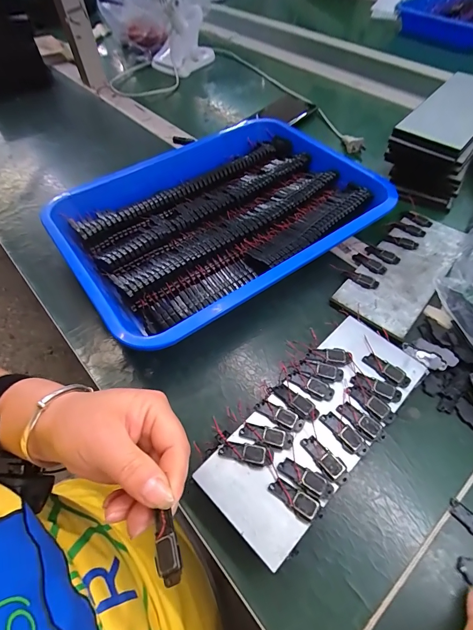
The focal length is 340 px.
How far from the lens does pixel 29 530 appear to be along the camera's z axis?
22.1cm

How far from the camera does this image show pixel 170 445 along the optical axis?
21.5 cm

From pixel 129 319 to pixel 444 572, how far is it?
321mm

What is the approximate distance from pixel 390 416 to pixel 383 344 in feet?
0.220

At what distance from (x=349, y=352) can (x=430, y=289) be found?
0.141 meters

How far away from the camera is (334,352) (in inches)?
11.75

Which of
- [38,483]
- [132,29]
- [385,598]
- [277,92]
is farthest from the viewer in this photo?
[132,29]

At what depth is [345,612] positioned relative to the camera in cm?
22.1

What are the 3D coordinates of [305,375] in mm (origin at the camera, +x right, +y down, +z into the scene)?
(59, 51, 288)

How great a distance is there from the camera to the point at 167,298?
36.1 cm

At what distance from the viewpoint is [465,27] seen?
32.65 inches

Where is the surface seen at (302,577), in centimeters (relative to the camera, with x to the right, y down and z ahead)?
(4.5, 17.9, 23.2)

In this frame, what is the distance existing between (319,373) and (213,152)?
37.0 cm

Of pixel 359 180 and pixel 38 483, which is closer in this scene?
pixel 38 483

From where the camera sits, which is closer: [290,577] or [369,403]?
[290,577]

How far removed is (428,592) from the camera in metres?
0.227

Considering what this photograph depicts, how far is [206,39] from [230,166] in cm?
60.8

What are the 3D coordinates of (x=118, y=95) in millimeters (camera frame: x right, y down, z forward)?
(-255, -473, 736)

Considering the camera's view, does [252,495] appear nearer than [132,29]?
Yes

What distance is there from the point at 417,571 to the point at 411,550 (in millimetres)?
12

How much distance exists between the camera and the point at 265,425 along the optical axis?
0.264m

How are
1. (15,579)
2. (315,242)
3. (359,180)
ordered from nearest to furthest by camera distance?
1. (15,579)
2. (315,242)
3. (359,180)

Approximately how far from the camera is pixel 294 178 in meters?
0.458
